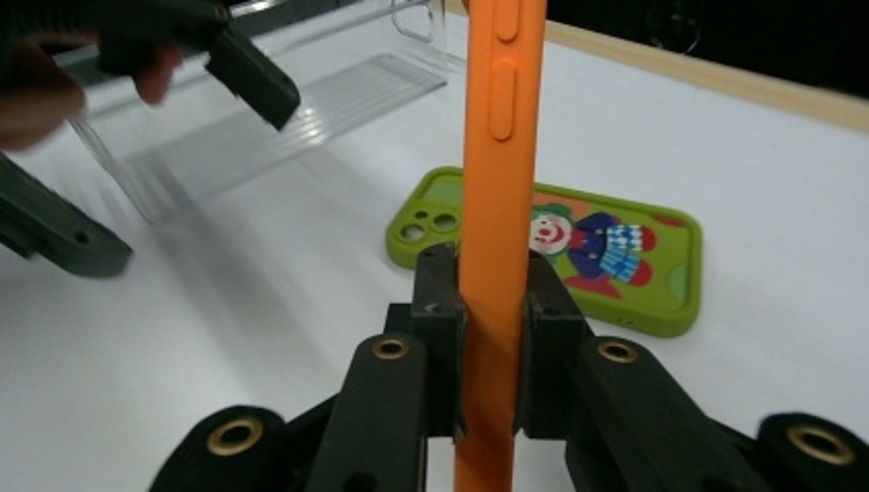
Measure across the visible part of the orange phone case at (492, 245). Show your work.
True size ~ 1.1 cm
Edge pixels: (460, 245), (528, 246)
Size in pixels = sqrt((528 - 460)**2 + (246 - 245)**2) = 68 px
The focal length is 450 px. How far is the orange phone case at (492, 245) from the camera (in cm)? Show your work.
Depth = focal length * true size / size in pixels = 450 * 1.1 / 68 = 7.3 cm
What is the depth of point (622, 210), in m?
0.233
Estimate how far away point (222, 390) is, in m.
0.189
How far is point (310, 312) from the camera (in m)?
0.215
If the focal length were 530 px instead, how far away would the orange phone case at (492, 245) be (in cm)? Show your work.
Depth = focal length * true size / size in pixels = 530 * 1.1 / 68 = 8.6 cm
